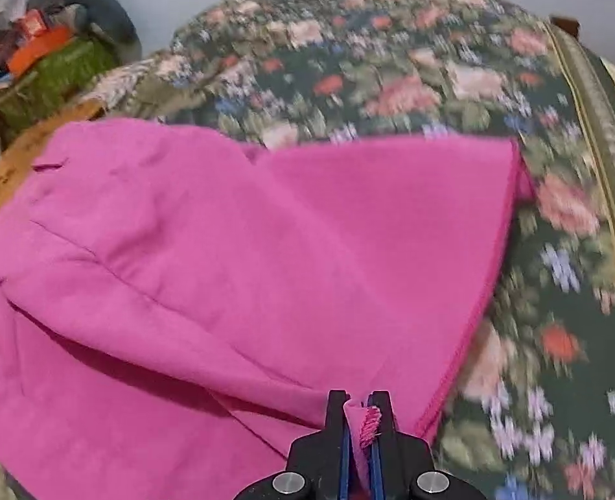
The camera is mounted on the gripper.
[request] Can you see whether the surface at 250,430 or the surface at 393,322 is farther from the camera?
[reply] The surface at 393,322
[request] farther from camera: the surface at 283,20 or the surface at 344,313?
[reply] The surface at 283,20
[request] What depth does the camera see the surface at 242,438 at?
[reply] 5 inches
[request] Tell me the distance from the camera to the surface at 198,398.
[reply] 6 inches
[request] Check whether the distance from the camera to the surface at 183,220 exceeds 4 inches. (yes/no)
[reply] Yes
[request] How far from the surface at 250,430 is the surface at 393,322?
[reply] 3 inches
